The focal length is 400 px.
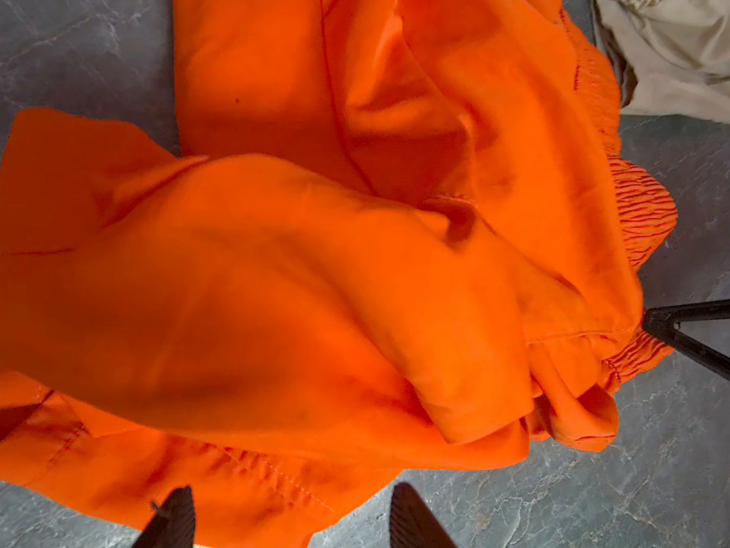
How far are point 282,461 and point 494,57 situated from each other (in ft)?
0.621

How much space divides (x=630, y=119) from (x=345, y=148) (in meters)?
0.288

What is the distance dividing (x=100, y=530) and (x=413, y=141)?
0.208m

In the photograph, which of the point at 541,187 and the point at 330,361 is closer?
the point at 330,361

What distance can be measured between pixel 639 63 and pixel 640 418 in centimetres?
25.1

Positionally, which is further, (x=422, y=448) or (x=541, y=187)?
(x=541, y=187)

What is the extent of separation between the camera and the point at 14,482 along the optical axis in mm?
133

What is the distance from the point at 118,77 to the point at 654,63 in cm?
38.6

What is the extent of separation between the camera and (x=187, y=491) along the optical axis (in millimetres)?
85

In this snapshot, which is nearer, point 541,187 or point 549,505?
point 541,187

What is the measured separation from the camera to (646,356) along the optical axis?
313mm

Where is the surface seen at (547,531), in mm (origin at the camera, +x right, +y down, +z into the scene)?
(117, 159, 294)

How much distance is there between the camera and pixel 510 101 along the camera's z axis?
0.628 feet

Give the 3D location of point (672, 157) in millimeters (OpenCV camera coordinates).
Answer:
(257, -93, 402)

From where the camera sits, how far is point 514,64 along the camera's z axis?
7.52 inches

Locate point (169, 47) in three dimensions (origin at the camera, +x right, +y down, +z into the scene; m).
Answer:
(-0.094, -0.102, 0.181)

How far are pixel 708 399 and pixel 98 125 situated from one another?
1.636 ft

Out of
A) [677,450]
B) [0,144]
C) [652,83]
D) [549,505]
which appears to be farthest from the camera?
[677,450]

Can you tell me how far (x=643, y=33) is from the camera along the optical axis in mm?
366

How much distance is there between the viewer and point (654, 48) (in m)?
0.370

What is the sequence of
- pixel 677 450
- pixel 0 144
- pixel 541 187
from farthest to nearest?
pixel 677 450
pixel 541 187
pixel 0 144

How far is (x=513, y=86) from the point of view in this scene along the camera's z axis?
0.629 feet

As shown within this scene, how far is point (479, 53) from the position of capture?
0.618 ft
